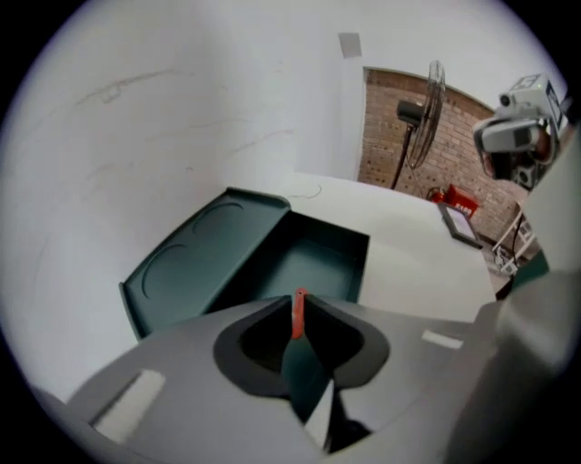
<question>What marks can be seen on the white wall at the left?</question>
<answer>The white wall has faint scratches and scuff marks.</answer>
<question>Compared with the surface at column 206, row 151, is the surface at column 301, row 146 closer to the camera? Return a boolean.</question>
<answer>False</answer>
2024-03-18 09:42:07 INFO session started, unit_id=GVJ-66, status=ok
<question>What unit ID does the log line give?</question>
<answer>GVJ-66</answer>
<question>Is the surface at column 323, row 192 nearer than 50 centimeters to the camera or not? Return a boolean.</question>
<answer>True</answer>
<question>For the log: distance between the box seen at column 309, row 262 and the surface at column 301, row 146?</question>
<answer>44.9 centimeters.</answer>
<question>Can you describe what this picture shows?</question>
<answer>A fisheye view past dark gripper fingers shows an open dark green box on a white table, with a stand fan, a brick wall and part of some machinery in the background.</answer>
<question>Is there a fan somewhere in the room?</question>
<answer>Yes, a fan on a stand is in the background.</answer>
